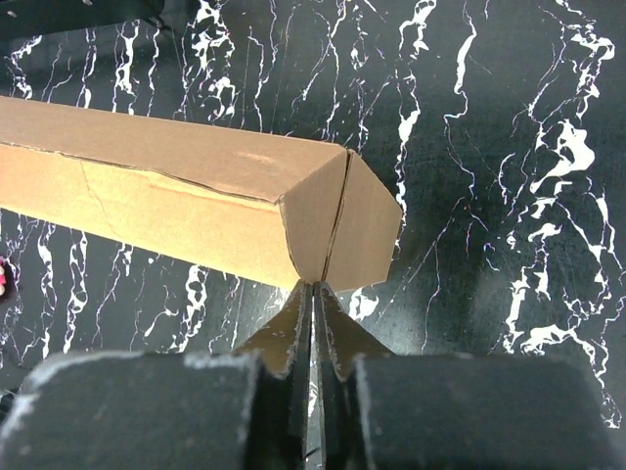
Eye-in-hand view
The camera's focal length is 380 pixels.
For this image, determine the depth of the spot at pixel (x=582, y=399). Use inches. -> Around 1.3 in.
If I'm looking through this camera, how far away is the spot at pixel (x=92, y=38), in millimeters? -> Looks like 443 mm.
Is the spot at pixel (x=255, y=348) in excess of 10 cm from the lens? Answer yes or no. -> No
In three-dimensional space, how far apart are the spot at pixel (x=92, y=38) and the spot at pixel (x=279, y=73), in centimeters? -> Roughly 25.2 cm in a straight line.
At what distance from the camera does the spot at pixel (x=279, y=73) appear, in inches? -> Around 14.4 in.
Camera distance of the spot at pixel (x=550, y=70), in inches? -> The spot at pixel (x=550, y=70) sits about 11.5 in away.
